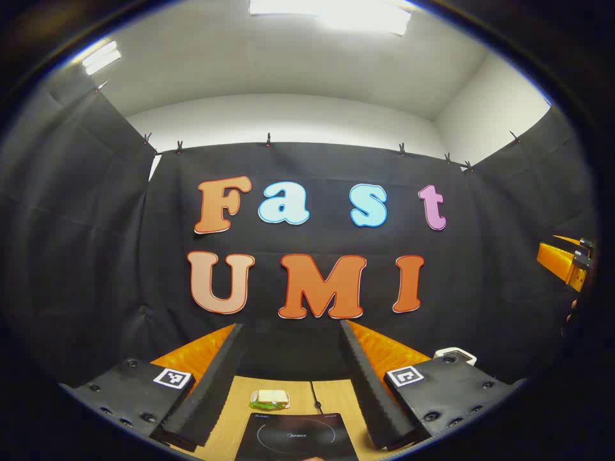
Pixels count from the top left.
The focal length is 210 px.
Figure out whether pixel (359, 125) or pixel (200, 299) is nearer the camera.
Pixel (200, 299).
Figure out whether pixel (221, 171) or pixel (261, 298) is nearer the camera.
Pixel (261, 298).
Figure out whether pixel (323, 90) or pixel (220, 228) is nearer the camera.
Pixel (220, 228).
